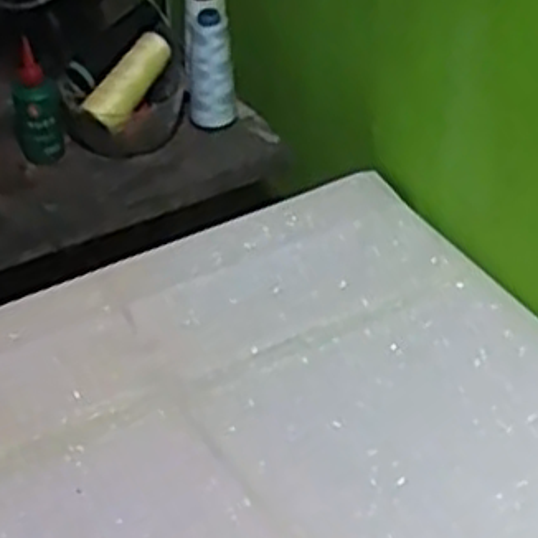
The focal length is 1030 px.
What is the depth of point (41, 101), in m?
0.966
